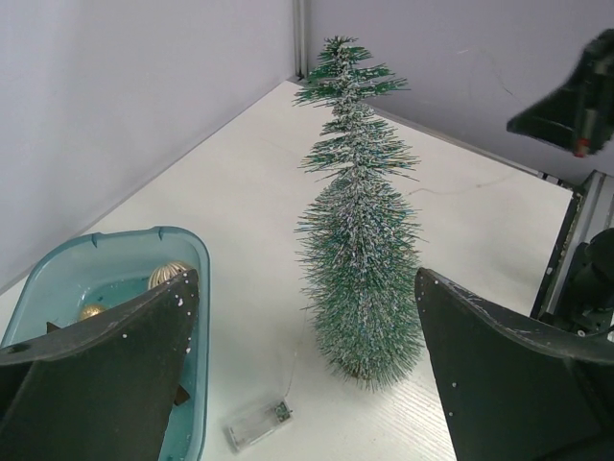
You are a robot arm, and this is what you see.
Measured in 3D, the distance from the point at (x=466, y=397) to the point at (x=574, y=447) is 4cm.
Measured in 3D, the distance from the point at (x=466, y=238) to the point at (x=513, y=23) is 40cm.
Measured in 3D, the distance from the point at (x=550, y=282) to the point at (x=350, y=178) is 50cm.
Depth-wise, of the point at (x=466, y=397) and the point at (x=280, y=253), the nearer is the point at (x=466, y=397).
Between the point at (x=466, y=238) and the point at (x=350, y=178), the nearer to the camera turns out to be the point at (x=350, y=178).
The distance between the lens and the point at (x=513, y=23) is 67cm.
